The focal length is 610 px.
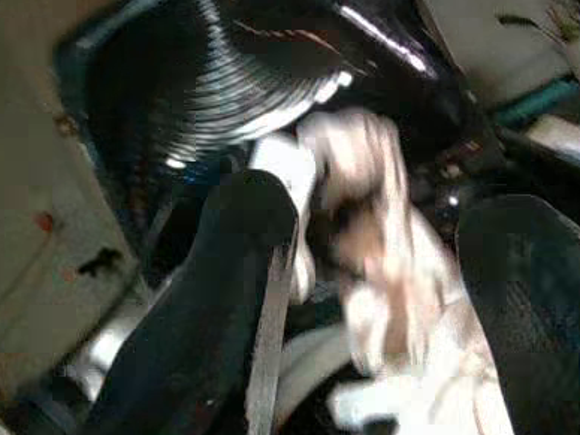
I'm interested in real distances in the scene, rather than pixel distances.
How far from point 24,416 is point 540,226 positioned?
0.955ft

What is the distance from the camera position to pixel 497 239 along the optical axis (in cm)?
8.7

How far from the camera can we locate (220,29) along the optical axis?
2.462 ft

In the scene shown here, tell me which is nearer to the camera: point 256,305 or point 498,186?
point 256,305

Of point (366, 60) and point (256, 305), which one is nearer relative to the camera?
point (256, 305)

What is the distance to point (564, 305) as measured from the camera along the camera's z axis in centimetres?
6.8

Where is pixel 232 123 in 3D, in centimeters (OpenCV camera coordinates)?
(-7.4, -12.0, 76.8)

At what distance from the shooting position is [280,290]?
8.3 centimetres

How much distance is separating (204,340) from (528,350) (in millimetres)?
40

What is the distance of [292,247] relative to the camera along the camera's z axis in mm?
98

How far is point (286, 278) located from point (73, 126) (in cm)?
79.7

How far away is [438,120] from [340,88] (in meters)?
0.127

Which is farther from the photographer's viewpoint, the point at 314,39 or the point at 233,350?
the point at 314,39

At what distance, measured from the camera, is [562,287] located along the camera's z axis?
7.0 centimetres

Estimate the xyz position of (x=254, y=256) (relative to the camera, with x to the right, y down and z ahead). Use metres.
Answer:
(-0.005, 0.005, 0.080)

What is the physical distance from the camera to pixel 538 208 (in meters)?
0.091

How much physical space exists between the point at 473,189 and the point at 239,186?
2.194 feet

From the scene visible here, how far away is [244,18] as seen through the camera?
0.742m

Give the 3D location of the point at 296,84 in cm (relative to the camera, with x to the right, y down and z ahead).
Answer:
(0.7, -16.6, 74.3)

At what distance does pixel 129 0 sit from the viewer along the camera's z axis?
764 mm
